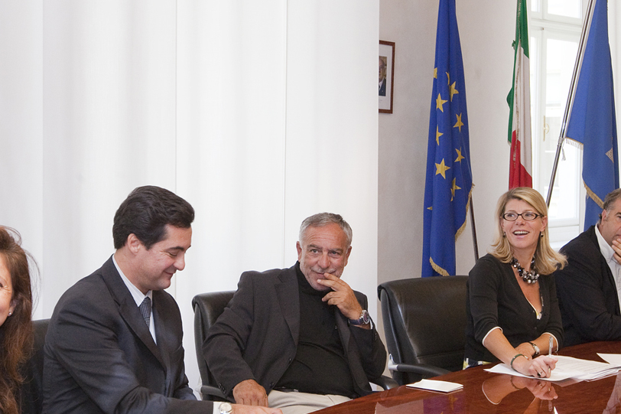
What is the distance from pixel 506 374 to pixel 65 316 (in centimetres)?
146

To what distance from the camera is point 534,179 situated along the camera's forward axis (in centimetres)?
623

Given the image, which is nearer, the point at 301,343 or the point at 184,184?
the point at 301,343

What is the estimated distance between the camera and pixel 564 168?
6.61 metres

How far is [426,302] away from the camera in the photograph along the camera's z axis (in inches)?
133

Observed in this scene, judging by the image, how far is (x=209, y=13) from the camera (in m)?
3.81

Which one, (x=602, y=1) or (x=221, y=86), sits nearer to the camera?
(x=221, y=86)

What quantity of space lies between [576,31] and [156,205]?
5.12 metres

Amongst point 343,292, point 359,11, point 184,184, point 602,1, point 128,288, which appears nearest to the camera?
point 128,288

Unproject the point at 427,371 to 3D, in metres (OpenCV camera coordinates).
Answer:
(0.46, 0.64, 3.13)

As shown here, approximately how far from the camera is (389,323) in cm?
331

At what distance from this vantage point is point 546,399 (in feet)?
7.81

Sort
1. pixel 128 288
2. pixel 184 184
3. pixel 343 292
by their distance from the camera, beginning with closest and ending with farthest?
1. pixel 128 288
2. pixel 343 292
3. pixel 184 184

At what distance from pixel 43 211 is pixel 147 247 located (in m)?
1.09

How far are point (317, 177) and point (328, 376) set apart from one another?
149 centimetres

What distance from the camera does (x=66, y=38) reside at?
10.8ft

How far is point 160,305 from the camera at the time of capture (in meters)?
2.49

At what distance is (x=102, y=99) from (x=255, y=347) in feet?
4.08

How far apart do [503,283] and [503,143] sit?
2643 millimetres

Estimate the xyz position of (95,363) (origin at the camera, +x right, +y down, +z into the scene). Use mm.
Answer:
(-570, 414, 2149)

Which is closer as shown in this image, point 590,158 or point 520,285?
point 520,285

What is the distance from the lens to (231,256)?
3.89m

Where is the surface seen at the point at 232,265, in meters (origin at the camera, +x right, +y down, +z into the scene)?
(-0.37, 0.28, 3.89)
